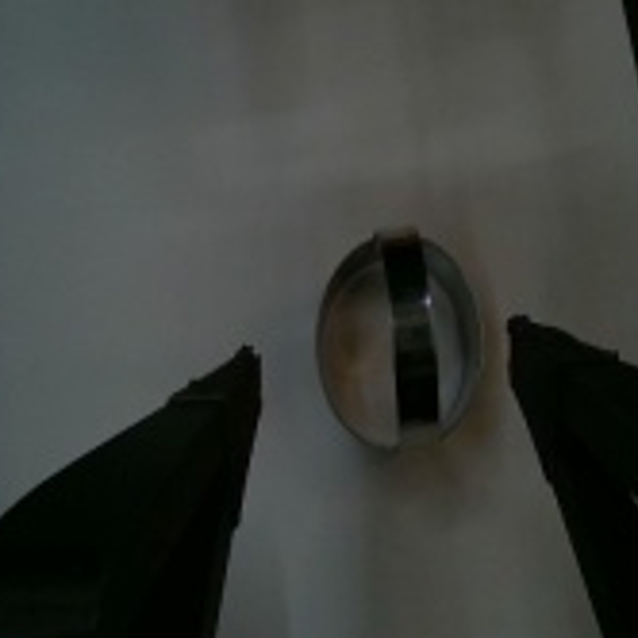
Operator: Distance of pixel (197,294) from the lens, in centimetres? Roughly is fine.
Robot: 26 centimetres.
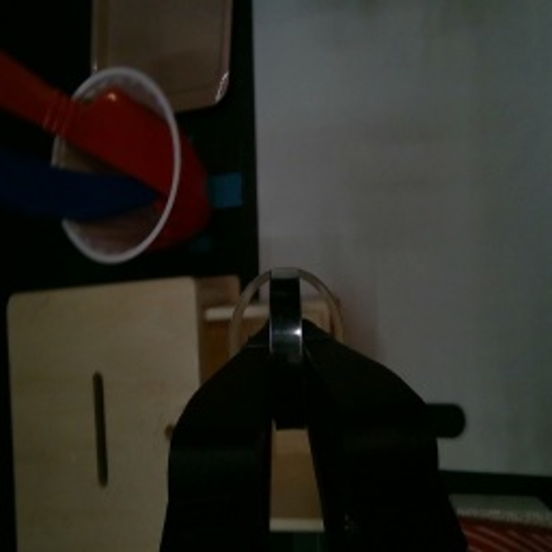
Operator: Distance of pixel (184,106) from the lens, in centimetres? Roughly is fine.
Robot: 28 centimetres.
